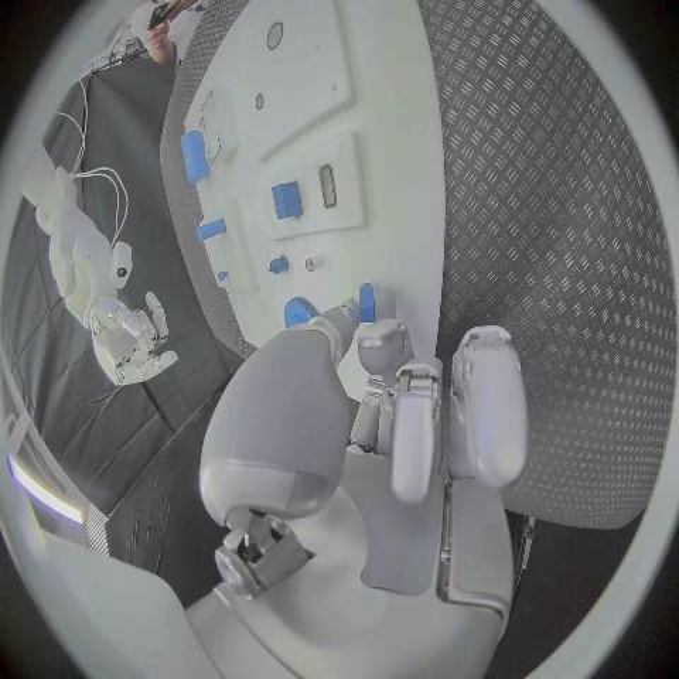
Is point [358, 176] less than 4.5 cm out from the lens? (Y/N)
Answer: N
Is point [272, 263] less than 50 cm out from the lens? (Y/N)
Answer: Y
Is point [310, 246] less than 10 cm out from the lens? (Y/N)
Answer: N
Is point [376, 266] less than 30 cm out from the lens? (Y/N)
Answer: Y
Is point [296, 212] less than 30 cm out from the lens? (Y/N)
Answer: Y
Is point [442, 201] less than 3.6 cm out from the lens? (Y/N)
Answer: N
